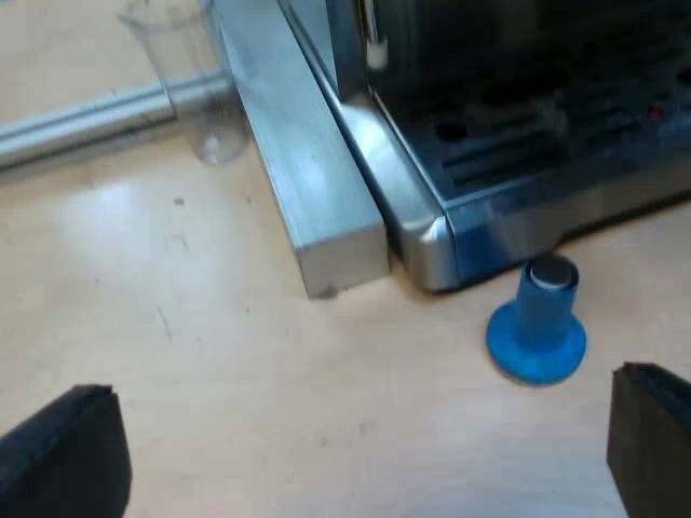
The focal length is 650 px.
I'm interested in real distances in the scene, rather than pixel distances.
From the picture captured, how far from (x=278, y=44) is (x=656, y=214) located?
0.28 meters

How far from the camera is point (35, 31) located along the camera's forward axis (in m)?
0.60

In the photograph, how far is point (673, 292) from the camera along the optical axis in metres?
0.37

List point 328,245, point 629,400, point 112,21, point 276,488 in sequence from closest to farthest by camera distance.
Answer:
point 629,400 < point 276,488 < point 328,245 < point 112,21

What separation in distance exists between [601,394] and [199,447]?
0.21m

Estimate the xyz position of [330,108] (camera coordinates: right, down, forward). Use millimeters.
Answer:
(-15, -107, 420)

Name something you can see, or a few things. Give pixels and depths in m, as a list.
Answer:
- thinner metal rail (86, 119): 0.468 m

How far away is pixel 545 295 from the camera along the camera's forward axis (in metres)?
0.29

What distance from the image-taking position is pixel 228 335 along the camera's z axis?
1.239 feet

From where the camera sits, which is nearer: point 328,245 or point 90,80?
point 328,245

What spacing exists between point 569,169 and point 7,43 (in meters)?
0.51

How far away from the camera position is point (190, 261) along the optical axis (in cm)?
41.4

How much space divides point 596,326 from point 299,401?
0.543 ft

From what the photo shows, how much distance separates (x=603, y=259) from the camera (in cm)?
38.4

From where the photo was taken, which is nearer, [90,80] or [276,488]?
[276,488]

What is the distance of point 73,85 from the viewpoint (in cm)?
54.0

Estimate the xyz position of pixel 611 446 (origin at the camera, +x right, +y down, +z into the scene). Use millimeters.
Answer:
(47, 31, 121)

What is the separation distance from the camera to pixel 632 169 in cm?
35.4
